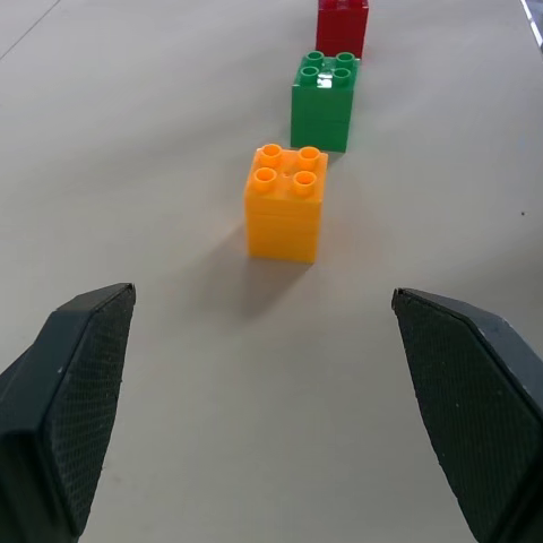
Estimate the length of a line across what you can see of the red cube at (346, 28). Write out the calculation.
Actual size ≈ 3.1 cm
Edges: (317, 27), (366, 30)
Size in pixels = sqrt((366 - 317)^2 + (30 - 27)^2) = 49 px
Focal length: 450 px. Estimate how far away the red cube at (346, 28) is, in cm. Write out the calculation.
Distance from the camera = focal length * actual size / size in pixels = 450 * 3.1 / 49 = 28.5 cm
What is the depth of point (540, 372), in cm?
6.4
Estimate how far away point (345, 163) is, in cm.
23.3
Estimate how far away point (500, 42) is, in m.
0.292
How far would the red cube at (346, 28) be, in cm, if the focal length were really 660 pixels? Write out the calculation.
Distance from the camera = focal length * actual size / size in pixels = 660 * 3.1 / 49 = 41.8 cm
